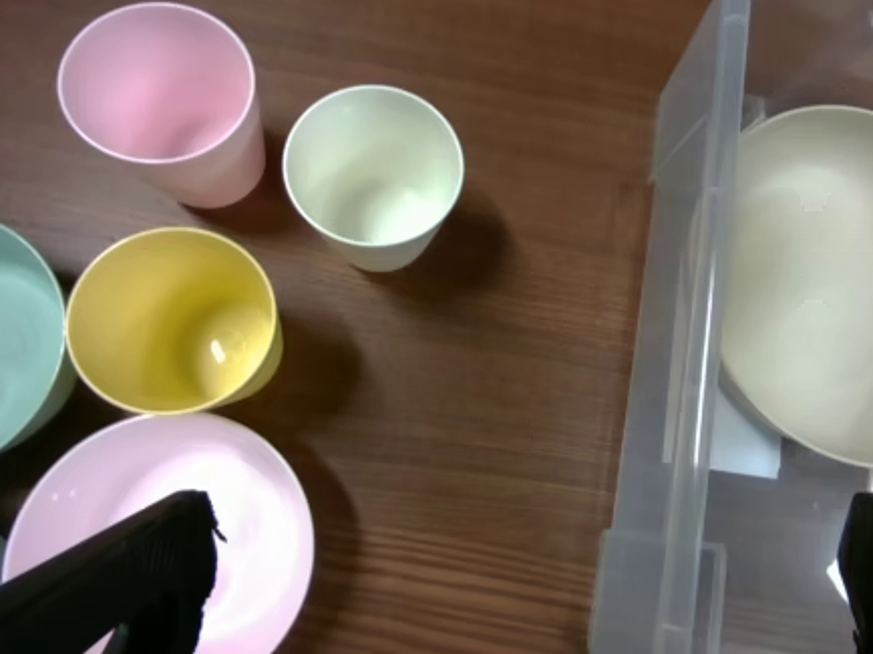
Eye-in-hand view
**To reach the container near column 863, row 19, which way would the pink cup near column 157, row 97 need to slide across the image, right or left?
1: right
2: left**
1: right

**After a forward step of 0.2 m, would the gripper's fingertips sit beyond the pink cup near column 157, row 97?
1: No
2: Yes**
1: No

